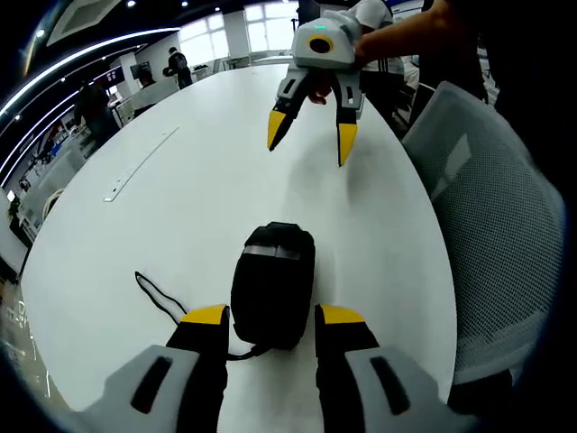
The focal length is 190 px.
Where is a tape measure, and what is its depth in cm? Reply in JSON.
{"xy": [271, 284], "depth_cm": 9.4}
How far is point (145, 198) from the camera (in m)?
0.268
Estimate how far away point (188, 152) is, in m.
0.343
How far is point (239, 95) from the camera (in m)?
0.604
